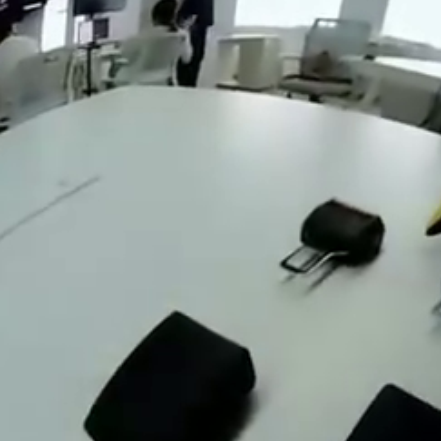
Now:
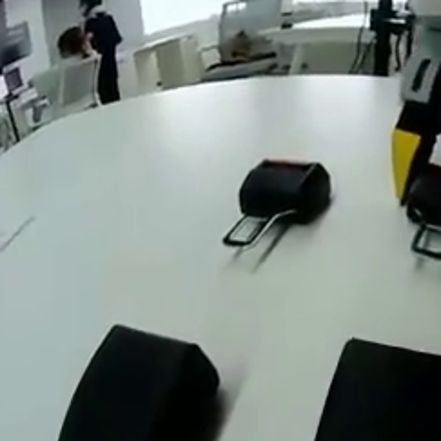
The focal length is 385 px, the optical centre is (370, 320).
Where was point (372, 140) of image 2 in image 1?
[427, 202]
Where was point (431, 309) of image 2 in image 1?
out of view
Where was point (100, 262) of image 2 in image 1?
[159, 244]
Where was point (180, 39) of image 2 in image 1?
[266, 39]
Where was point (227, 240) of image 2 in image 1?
[284, 263]
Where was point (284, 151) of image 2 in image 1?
[348, 193]
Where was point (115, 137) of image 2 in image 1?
[188, 124]
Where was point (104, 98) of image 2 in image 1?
[181, 77]
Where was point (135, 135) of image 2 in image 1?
[208, 129]
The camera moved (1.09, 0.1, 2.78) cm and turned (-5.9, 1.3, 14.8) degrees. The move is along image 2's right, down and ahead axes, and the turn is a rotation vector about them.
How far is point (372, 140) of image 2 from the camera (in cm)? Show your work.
In image 1: (427, 202)
Lens distortion: too large to triangulate
Depth by eye ~ 33.5 cm
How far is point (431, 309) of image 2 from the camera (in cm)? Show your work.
In image 1: out of view, so can't triangulate
Depth by eye ~ 18.9 cm
